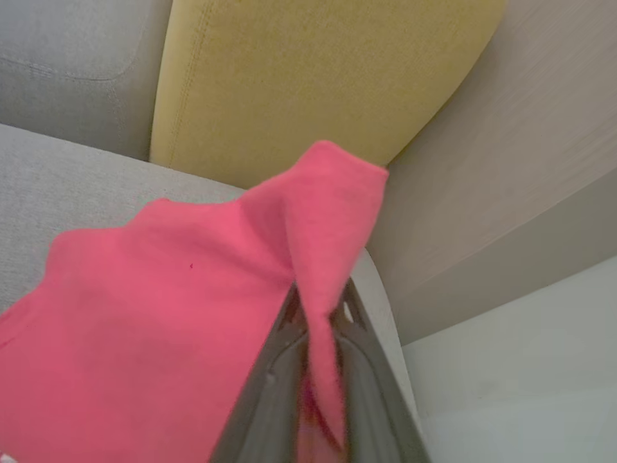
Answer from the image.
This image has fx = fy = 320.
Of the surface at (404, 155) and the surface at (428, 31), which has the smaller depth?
the surface at (428, 31)
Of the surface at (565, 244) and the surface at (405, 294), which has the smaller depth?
the surface at (565, 244)
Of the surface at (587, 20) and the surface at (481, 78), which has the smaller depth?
the surface at (587, 20)
